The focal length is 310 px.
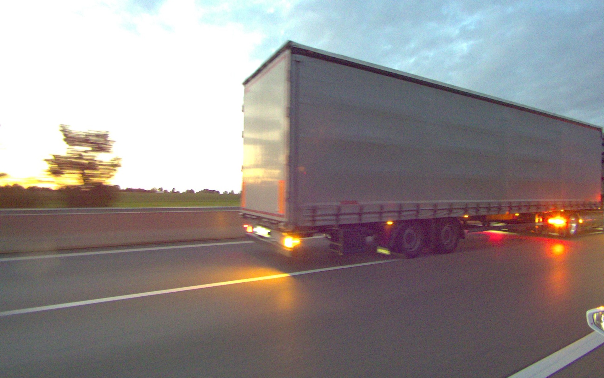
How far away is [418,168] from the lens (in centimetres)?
695

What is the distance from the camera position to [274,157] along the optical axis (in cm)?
524

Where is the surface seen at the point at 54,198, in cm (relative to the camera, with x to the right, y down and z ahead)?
(-2039, 56, 2524)

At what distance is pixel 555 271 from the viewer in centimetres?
606

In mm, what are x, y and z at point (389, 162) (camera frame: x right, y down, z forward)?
(1787, -585, 6522)

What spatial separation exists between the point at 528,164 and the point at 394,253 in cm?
596

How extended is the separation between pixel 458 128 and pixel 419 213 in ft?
7.93

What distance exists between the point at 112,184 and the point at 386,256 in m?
28.1

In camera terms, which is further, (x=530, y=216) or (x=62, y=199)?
(x=62, y=199)

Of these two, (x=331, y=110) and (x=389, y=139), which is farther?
(x=389, y=139)

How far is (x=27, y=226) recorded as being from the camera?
7058mm

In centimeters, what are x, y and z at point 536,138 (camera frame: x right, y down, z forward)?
(720, -158, 960)

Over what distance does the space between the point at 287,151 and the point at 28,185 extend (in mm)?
28992

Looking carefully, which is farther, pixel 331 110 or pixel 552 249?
pixel 552 249

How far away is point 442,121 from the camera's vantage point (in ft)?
24.2

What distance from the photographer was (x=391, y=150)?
6.57 meters

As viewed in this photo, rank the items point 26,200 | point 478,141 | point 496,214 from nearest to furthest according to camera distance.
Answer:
point 478,141 → point 496,214 → point 26,200

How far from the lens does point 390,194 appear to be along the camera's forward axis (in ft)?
21.6

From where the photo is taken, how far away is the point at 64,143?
25.3 metres

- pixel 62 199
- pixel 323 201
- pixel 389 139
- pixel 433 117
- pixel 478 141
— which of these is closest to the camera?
pixel 323 201

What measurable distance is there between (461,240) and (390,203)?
4769 millimetres

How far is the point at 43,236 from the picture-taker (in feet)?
23.5

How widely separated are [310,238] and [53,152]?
2923 centimetres
